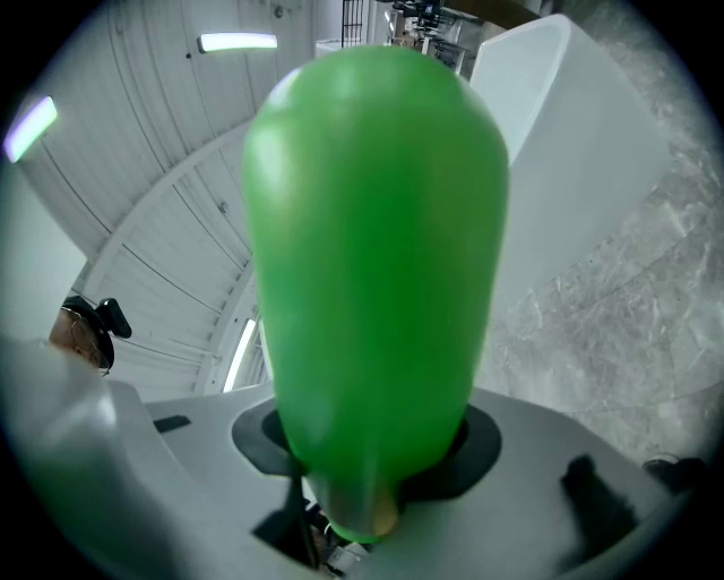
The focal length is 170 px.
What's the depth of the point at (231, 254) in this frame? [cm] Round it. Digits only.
204
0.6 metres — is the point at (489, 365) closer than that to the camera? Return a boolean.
false
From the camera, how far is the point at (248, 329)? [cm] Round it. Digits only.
221
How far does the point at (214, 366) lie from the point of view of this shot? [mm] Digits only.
1676
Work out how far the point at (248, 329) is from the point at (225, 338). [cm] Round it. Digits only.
36
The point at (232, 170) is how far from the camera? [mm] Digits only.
1616
